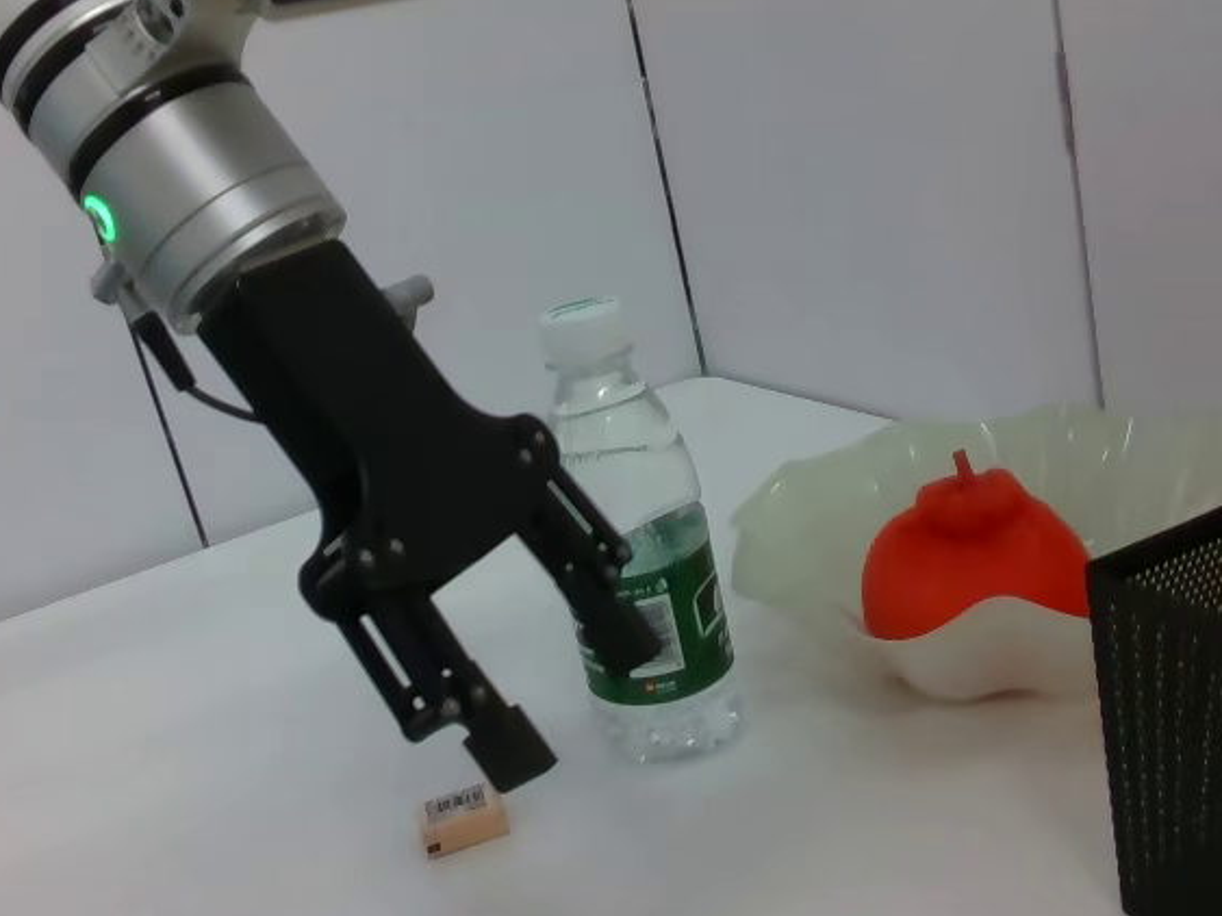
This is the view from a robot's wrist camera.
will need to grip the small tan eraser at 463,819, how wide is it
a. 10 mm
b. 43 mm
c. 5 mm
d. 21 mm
d
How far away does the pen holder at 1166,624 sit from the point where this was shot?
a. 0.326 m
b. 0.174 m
a
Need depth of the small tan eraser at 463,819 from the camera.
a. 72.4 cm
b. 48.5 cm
b
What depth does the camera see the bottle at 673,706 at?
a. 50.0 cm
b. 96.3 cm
a
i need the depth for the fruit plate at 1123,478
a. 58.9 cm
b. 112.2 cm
a
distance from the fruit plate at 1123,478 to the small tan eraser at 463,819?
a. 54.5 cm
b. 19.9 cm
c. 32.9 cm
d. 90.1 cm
c
